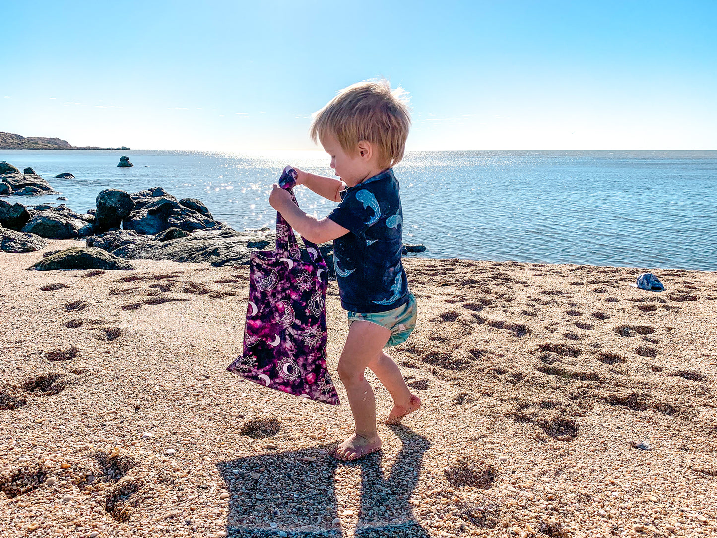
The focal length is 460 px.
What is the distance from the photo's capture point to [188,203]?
1545 cm

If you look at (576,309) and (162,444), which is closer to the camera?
(162,444)

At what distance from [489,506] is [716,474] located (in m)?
1.31

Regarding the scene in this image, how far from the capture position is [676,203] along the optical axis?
2188 cm

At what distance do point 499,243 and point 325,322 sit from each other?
11201mm

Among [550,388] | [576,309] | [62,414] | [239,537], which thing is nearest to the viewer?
[239,537]

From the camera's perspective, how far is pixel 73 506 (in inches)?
77.1

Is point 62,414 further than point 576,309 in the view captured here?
No

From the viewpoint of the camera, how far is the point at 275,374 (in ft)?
8.75

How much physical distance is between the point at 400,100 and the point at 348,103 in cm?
28

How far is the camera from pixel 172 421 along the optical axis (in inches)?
106

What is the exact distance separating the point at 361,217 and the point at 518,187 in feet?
120

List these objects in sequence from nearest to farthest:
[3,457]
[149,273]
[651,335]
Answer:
[3,457], [651,335], [149,273]

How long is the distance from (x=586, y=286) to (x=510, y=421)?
14.3ft

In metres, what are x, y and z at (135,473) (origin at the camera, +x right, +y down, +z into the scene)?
(-1.08, 0.99, 2.21)

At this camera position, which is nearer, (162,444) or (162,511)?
(162,511)

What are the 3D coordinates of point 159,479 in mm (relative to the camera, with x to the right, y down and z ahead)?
(-951, 1004, 2178)

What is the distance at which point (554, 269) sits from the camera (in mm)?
8180

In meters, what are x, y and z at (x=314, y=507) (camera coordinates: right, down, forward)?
(-0.20, 1.09, 2.10)

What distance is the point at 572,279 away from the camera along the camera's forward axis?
7.01 m

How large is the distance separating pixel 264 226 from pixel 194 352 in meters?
14.0

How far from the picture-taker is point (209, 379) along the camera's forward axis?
10.6ft

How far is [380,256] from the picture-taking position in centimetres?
237
